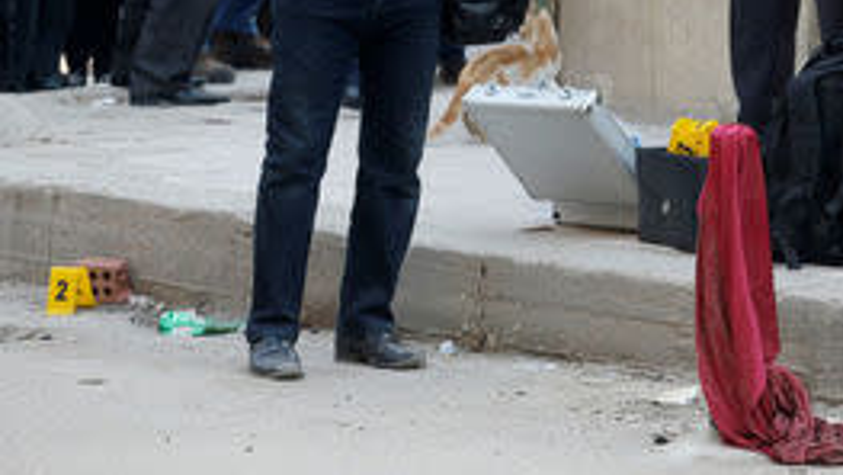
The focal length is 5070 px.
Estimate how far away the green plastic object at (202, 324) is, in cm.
1369.9
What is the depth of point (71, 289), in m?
14.250
